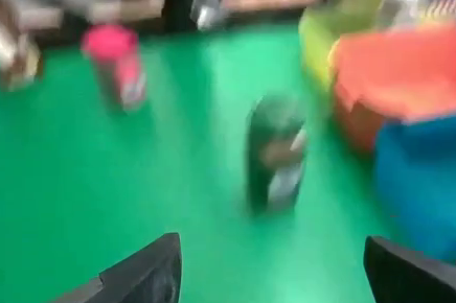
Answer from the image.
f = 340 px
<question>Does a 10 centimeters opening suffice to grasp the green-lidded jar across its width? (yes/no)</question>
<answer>yes</answer>
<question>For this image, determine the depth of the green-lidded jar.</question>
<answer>About 27.2 centimeters from the camera.</answer>
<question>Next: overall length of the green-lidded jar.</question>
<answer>Probably 10.7 centimeters.</answer>
